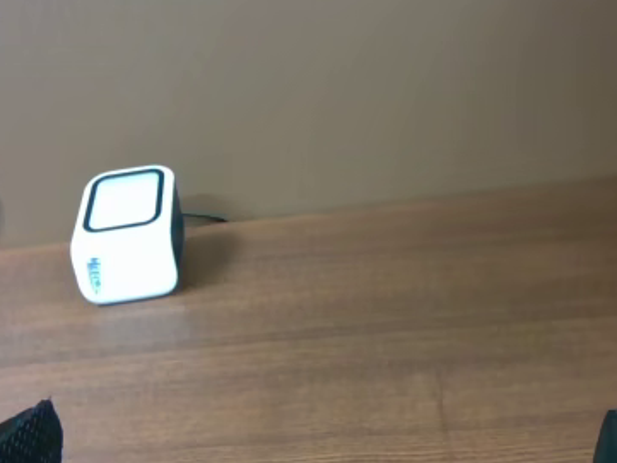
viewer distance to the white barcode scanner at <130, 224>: 494mm
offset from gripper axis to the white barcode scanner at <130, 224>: left 179mm, down 128mm
